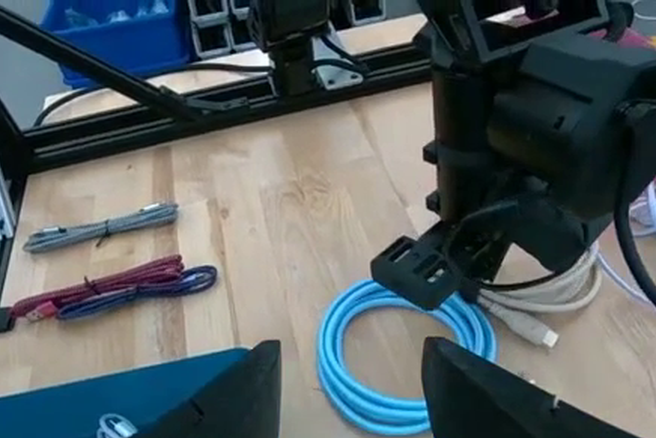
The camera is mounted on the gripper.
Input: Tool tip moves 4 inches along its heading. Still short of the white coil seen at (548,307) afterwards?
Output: yes
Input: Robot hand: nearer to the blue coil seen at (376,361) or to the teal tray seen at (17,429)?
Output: blue coil
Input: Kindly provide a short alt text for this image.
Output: Black robotic equipment above a workbench holding neatly gathered cables.
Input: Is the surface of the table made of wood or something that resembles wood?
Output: Yes, it is.
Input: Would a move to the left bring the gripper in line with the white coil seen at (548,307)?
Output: no
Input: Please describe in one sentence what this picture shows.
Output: The picture shows a wooden work surface with several bundled and coiled cables, black robotic equipment, and containers in the background.
